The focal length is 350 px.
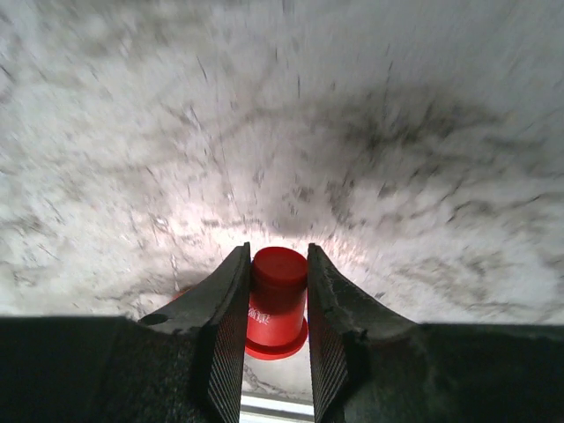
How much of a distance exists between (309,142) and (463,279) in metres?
0.13

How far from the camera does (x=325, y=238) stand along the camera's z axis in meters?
0.21

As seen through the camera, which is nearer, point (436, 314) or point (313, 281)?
point (313, 281)

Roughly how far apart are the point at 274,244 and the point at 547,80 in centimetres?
17.1

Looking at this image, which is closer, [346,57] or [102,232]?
[346,57]

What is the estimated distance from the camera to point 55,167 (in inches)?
8.50

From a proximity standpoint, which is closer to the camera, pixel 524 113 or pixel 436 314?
pixel 524 113

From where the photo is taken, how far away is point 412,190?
0.20 metres

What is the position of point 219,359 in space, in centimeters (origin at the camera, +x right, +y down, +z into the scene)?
(-1.4, 3.1, 7.3)

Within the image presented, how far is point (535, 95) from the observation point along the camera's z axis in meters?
0.18

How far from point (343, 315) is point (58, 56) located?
8.39 inches

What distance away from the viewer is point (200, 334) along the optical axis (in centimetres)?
6.1

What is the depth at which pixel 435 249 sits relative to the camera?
21.0 cm

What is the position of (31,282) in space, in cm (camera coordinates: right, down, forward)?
(-18.2, 5.0, 24.7)

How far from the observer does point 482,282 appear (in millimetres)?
214

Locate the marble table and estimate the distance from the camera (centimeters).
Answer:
(352, 132), 19.2 centimeters

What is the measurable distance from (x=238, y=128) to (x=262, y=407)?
0.693ft

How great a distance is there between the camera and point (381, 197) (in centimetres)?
20.3
